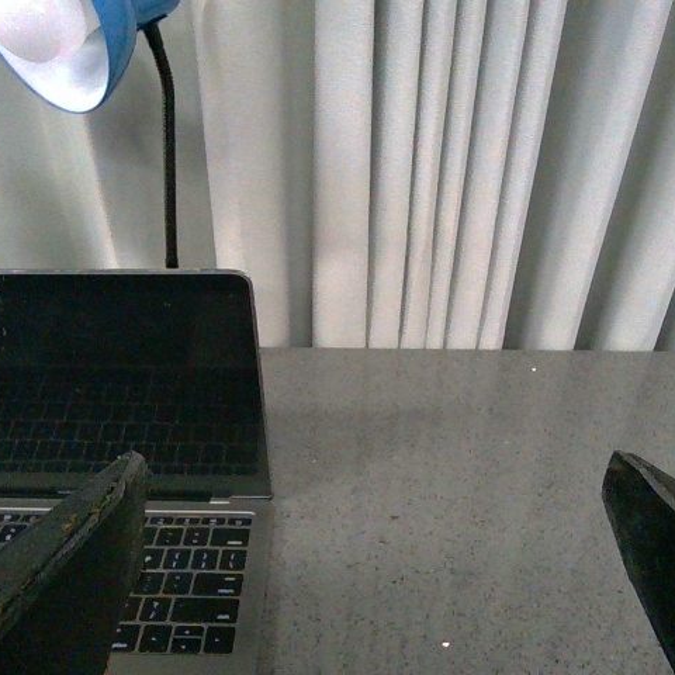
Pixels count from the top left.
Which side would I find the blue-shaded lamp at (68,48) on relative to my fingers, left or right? It's left for the blue-shaded lamp at (68,48).
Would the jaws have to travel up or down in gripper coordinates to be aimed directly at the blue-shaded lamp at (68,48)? You'd move up.
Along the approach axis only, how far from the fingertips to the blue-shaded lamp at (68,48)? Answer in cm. Around 31.3 cm forward.
